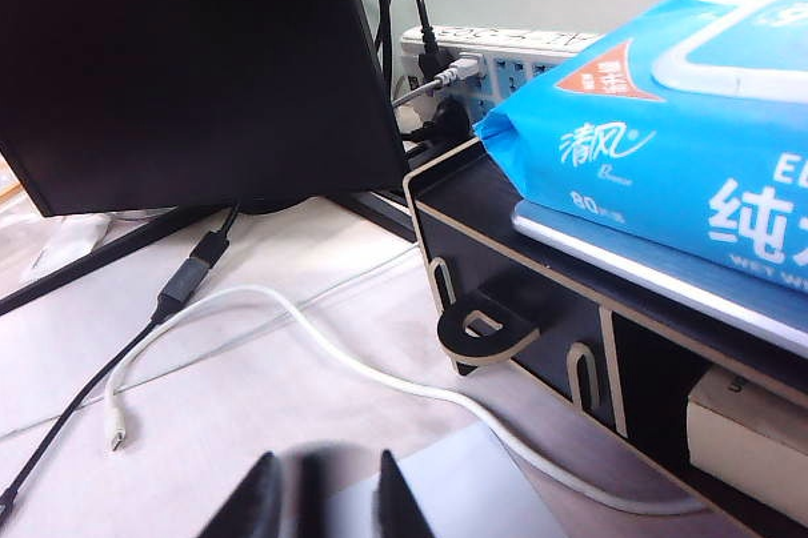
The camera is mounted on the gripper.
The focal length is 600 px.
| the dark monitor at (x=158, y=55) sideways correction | 16 cm to the left |
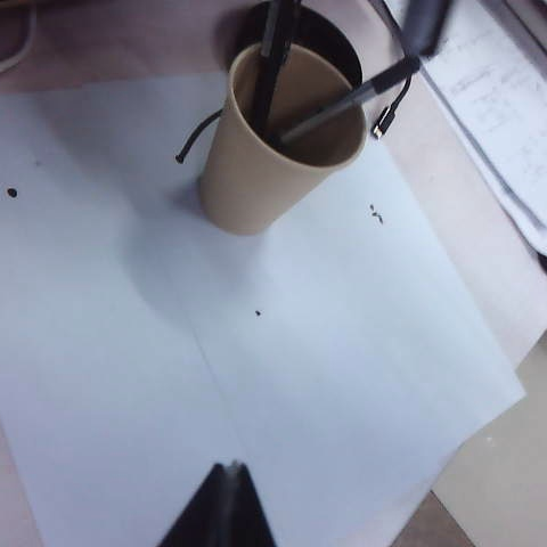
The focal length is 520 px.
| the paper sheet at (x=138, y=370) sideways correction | 7 cm to the left |
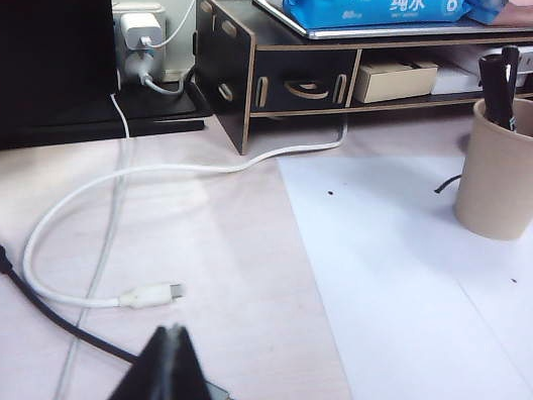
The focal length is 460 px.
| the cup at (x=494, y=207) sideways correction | 22 cm to the right |
